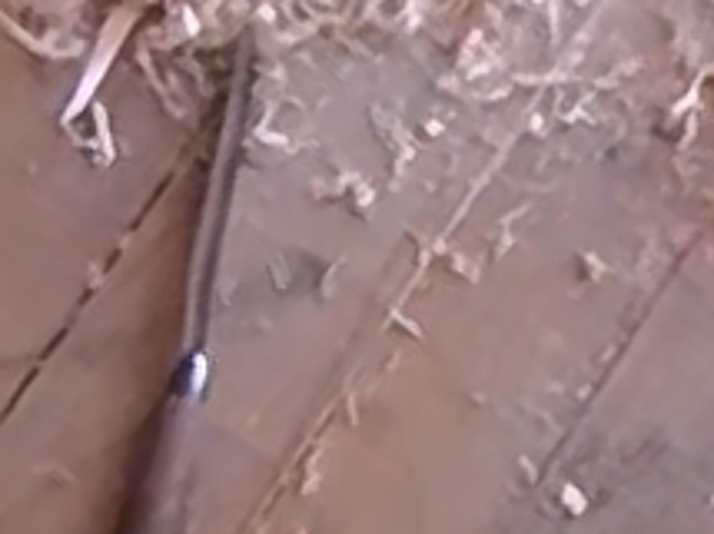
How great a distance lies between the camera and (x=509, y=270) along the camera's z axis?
23.74 inches

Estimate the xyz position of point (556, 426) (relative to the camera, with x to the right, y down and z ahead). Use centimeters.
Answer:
(6.1, 4.9, 58.9)

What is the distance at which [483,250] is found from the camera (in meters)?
0.604

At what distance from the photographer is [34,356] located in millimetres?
580

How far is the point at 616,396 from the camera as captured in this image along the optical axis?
0.593m

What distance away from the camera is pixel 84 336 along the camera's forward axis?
0.582 meters

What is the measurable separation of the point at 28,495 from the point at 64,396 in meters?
0.033

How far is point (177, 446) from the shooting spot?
56.2cm

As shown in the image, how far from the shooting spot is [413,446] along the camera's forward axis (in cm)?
58.7

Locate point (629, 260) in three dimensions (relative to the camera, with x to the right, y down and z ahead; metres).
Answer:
(0.085, -0.002, 0.606)

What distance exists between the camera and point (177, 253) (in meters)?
0.592

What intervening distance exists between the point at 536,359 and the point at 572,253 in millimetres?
37

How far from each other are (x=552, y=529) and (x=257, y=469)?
0.092 m

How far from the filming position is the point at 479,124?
0.614m

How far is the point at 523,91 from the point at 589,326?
3.16 inches

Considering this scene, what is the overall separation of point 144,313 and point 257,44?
94 millimetres

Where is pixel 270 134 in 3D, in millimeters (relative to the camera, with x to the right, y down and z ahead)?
(-28, -42, 602)

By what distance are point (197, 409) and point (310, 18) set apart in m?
0.134
